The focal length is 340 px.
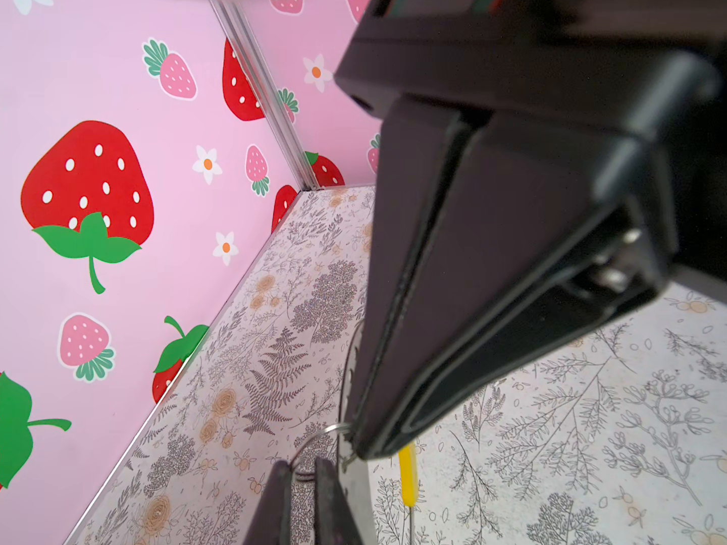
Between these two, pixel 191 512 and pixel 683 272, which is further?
pixel 191 512

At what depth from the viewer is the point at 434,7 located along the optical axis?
0.075 meters

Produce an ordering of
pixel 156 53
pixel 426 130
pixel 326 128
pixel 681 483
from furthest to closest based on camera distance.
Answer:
pixel 326 128 > pixel 156 53 > pixel 681 483 > pixel 426 130

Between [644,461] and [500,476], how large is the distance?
10.8cm

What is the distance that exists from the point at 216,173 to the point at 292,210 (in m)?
0.190

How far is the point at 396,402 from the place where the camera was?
7.9 cm

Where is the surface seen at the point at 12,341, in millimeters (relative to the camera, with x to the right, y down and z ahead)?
(-438, 80, 351)

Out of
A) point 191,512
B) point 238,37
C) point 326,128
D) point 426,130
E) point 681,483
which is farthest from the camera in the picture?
point 326,128

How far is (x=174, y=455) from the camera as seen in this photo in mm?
429

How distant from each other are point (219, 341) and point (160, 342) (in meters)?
0.098

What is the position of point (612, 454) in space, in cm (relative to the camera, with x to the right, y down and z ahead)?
(20.5, 14.4, 32.3)

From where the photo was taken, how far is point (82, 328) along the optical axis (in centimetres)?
41.8

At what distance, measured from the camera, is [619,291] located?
0.083m

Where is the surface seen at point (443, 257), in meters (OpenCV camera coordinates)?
(0.014, -0.002, 0.067)

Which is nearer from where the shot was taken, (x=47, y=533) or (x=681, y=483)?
(x=681, y=483)

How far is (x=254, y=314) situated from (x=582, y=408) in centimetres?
44.9

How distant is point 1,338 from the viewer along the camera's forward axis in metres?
0.341

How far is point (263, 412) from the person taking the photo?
0.437 meters

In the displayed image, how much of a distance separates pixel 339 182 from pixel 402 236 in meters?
0.779

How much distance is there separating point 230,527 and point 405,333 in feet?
1.341

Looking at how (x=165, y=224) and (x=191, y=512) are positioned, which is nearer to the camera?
(x=191, y=512)

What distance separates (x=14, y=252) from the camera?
0.351 meters

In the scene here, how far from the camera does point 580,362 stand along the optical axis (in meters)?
0.378
